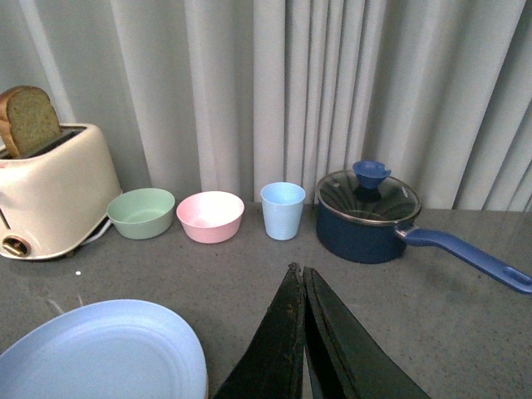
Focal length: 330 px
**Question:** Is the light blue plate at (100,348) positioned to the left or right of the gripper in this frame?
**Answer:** left

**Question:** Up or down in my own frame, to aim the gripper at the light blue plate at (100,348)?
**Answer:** down

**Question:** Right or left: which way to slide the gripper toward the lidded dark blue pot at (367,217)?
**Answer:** right

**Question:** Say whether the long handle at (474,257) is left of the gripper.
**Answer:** nope

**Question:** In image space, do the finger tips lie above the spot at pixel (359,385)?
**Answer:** yep

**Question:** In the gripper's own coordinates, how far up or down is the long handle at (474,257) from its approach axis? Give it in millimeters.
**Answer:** down: 191 mm

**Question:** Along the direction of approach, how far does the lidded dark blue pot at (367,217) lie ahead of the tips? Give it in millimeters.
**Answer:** 341 mm

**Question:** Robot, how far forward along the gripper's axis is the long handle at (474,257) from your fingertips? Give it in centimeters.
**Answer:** 24.3 cm

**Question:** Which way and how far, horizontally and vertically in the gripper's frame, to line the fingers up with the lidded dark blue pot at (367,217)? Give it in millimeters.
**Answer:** right: 142 mm, then down: 195 mm

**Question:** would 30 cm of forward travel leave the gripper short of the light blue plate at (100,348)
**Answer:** nope

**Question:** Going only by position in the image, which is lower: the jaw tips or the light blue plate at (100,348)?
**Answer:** the light blue plate at (100,348)

